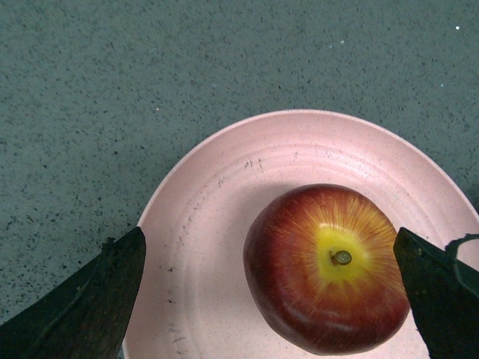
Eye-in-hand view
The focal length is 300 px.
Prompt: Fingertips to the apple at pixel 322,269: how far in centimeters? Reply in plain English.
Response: Measured from the fingertips, the apple at pixel 322,269 is 3.5 cm away.

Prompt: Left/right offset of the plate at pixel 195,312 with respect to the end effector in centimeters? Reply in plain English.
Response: To be in line with the plate at pixel 195,312, the fingertips should slide 3.6 cm to the left.

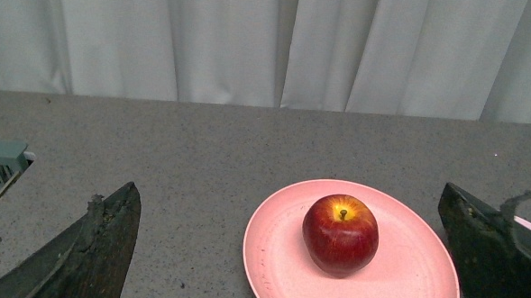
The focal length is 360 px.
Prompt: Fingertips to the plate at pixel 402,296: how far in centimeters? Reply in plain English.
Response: Measured from the fingertips, the plate at pixel 402,296 is 34.6 cm away.

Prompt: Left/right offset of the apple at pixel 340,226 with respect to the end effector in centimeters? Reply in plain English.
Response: To be in line with the apple at pixel 340,226, the fingertips should slide 7.7 cm to the right.

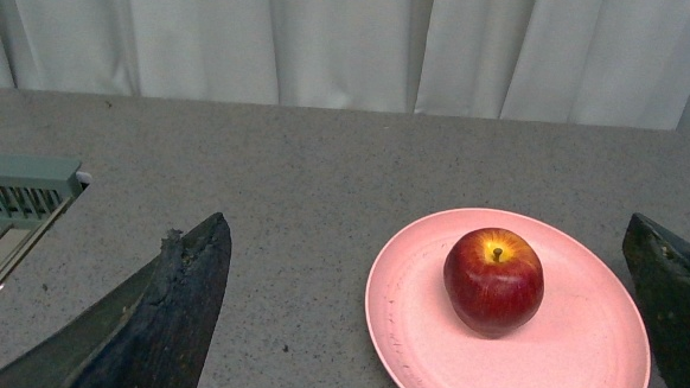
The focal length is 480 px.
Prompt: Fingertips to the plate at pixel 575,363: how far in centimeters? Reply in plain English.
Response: Measured from the fingertips, the plate at pixel 575,363 is 34.4 cm away.

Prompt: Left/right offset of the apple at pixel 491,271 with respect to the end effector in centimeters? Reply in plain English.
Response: To be in line with the apple at pixel 491,271, the fingertips should slide 7.5 cm to the right.

